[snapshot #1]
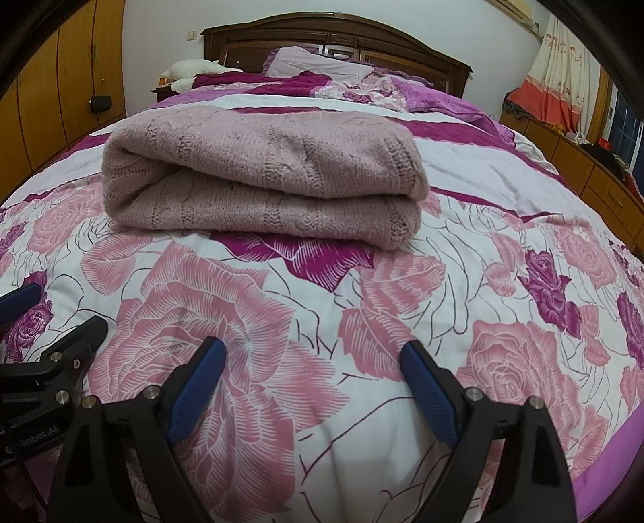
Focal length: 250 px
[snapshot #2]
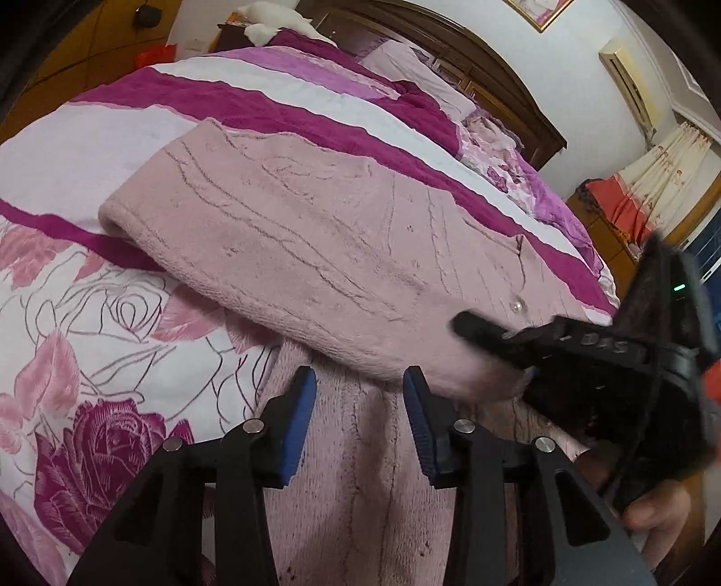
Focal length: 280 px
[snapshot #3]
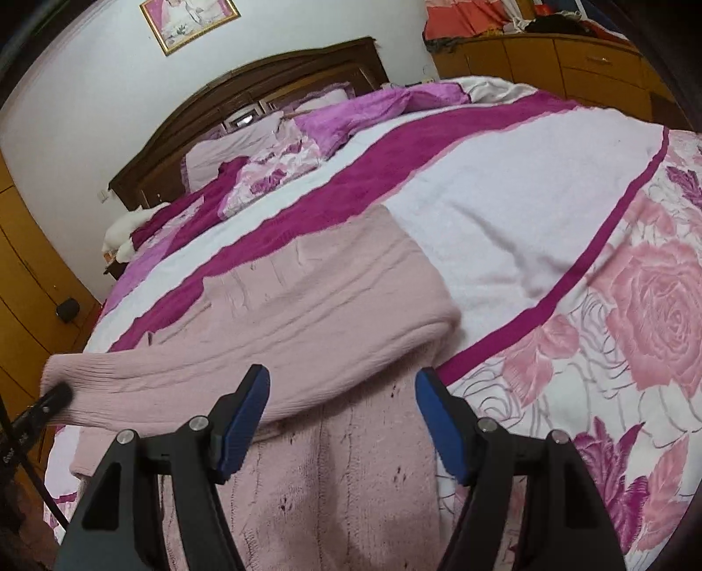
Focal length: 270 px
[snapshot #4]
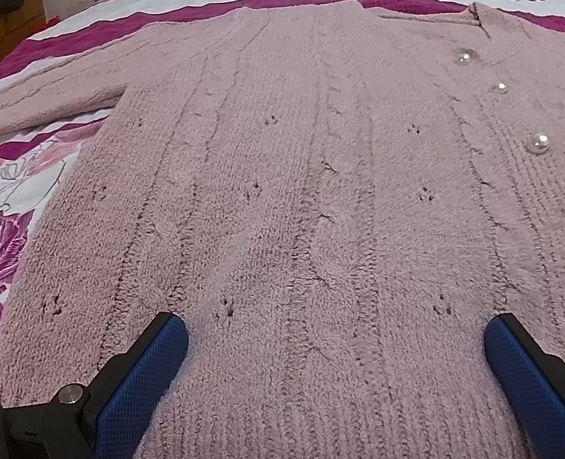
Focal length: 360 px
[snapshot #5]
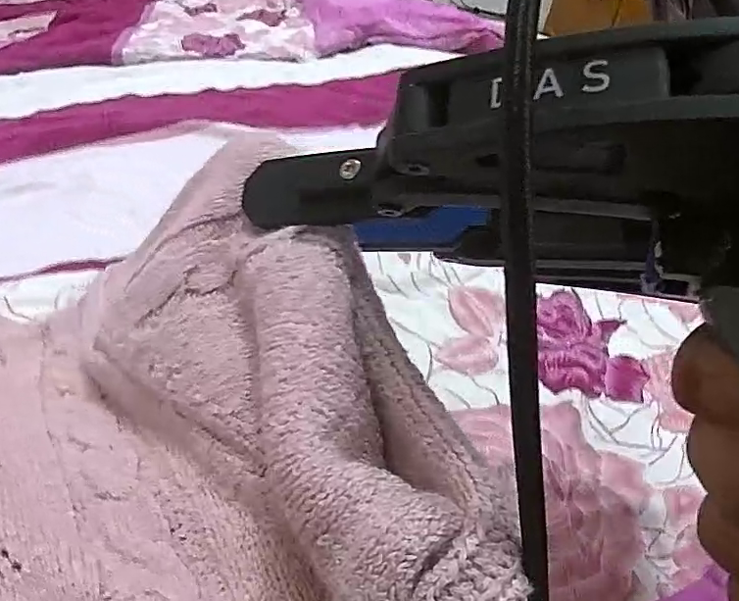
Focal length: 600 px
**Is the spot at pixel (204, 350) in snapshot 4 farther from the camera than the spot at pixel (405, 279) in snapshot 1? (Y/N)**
N

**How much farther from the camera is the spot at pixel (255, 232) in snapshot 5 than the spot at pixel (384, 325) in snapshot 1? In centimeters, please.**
4.5 cm

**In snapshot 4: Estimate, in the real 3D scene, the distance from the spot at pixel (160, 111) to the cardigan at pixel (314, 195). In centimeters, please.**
roughly 10.3 cm

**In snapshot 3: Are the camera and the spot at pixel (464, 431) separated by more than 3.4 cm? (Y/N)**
Y

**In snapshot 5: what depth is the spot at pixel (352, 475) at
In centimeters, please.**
roughly 10.5 cm

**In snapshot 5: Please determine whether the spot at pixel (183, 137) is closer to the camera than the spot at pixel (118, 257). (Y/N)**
N

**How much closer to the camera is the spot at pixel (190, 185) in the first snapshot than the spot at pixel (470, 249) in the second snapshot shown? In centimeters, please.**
14.2 cm

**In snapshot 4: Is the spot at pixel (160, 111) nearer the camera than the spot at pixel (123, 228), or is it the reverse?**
the spot at pixel (123, 228)

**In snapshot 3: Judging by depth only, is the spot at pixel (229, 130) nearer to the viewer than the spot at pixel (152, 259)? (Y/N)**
N

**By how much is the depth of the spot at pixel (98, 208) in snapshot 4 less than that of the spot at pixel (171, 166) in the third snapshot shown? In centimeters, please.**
120.4 cm

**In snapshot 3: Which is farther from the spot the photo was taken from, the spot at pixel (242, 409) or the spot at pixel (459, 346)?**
the spot at pixel (459, 346)

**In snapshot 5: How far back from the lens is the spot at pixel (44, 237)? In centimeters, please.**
roughly 33.4 cm

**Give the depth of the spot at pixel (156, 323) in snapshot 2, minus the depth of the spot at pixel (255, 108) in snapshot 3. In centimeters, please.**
-121.4 cm

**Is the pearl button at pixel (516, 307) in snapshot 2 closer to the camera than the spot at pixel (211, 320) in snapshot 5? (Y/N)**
N

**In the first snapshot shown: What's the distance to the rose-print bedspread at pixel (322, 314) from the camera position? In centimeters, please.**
roughly 11.0 cm

